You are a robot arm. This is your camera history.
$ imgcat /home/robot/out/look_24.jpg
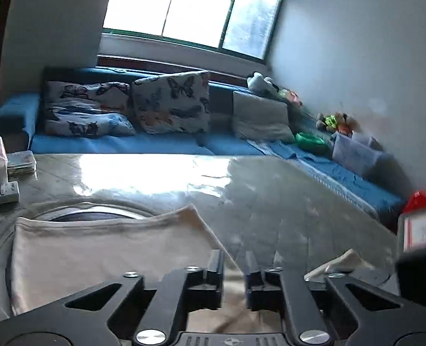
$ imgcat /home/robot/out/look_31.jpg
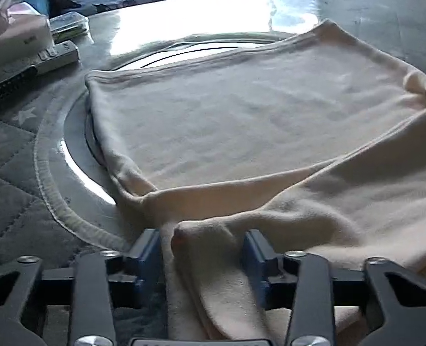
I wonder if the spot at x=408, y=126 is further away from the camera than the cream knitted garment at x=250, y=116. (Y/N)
N

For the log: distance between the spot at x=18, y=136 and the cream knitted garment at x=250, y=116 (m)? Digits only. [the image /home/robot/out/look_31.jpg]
0.19

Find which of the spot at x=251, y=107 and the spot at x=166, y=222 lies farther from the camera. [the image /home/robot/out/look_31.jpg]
spot at x=251, y=107

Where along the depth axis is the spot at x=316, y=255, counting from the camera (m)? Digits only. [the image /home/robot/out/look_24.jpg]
0.42

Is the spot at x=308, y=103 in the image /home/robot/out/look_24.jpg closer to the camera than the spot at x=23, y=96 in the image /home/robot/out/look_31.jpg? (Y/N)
N

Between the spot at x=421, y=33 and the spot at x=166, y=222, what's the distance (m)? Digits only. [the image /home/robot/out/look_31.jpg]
0.44

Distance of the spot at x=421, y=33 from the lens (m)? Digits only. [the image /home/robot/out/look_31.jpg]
0.42

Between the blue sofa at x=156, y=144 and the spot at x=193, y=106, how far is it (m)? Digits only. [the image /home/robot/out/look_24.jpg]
0.58

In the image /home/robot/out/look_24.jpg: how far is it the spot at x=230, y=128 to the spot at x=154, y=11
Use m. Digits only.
1.53

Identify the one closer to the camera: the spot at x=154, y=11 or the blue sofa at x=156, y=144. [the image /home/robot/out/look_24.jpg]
blue sofa at x=156, y=144

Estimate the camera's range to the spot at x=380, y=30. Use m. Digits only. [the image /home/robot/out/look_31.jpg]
0.42

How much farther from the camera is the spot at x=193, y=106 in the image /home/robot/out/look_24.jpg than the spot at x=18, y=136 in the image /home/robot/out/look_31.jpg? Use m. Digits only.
1.85

